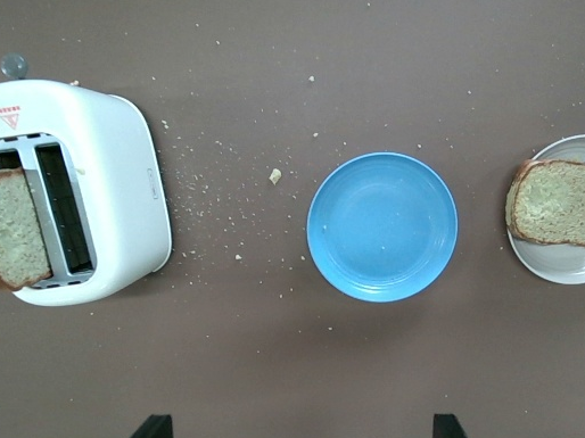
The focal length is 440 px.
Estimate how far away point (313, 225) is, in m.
0.580
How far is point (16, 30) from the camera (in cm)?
54.1
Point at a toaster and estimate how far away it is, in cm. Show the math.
Pixel: (80, 141)
Opposite edges: (41, 79), (90, 300)
Size in pixels = sqrt((90 - 41)**2 + (300 - 79)**2) = 226 px
Physical size ~ 21.6 cm
Depth = focal length * physical size / size in pixels = 440 * 21.6 / 226 = 42.1 cm
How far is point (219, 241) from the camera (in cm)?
60.2
